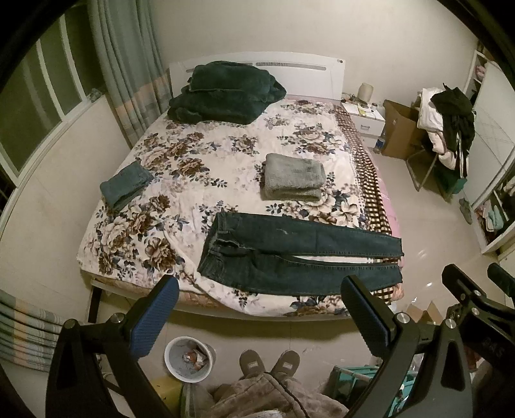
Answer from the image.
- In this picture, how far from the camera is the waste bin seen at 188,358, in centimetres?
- About 86.9 centimetres
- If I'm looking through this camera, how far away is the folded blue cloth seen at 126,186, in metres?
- About 0.956 metres
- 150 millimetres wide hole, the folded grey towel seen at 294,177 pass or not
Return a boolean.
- False
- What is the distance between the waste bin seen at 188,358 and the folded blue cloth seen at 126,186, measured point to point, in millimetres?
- About 1068 millimetres
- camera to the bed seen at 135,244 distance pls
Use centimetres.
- About 84.2 centimetres
